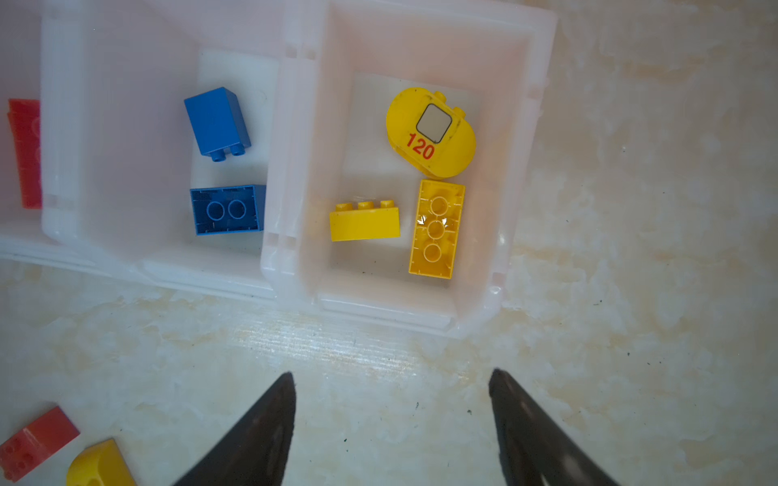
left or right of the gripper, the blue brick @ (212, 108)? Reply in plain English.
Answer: Left, judging by the image.
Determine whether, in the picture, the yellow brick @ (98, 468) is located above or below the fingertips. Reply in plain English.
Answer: In the picture, the yellow brick @ (98, 468) is below the fingertips.
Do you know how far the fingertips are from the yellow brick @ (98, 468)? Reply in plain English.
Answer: 12.8 inches in a straight line.
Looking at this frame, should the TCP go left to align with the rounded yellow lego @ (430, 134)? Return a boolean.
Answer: false
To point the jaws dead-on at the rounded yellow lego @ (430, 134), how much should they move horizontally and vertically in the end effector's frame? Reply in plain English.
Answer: Move the gripper 1.1 inches to the right and 2.4 inches up.
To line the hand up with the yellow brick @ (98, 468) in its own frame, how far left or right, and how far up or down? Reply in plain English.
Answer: The alignment correction needed for the yellow brick @ (98, 468) in the tool frame is 10.0 inches to the left and 7.5 inches down.
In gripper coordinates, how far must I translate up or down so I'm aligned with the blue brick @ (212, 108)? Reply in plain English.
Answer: The TCP, moving up or down in the tool frame to center on the blue brick @ (212, 108), needs to go 2.9 inches up.
